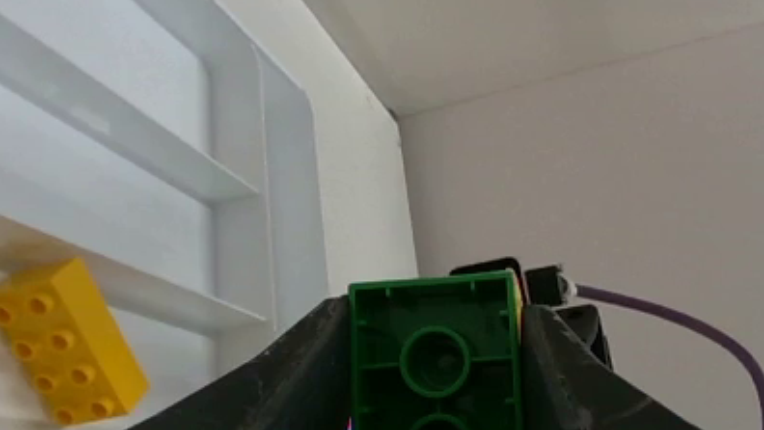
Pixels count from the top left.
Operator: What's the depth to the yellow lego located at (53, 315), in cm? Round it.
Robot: Estimated at 28 cm.
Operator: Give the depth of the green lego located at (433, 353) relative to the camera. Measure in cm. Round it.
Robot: 14 cm.
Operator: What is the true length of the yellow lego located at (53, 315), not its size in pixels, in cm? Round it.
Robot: I'd put the yellow lego located at (53, 315) at 6 cm.
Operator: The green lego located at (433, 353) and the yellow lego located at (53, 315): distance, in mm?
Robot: It's about 202 mm.
